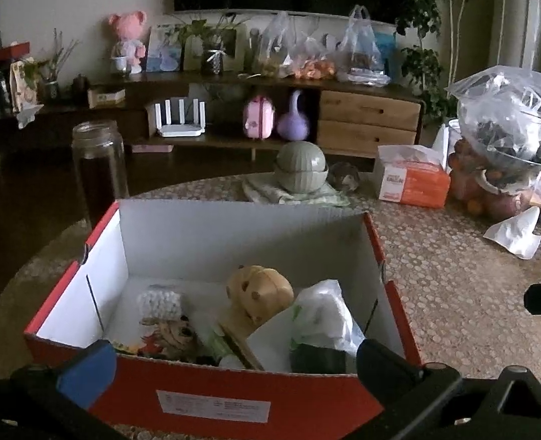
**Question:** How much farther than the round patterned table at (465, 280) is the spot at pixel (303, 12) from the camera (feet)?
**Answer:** It's 4.0 feet farther away.

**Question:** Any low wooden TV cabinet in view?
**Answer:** yes

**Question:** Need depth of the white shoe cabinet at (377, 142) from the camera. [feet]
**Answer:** The camera can't see the white shoe cabinet from here.

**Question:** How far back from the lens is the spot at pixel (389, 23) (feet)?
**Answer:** Around 5.5 feet.

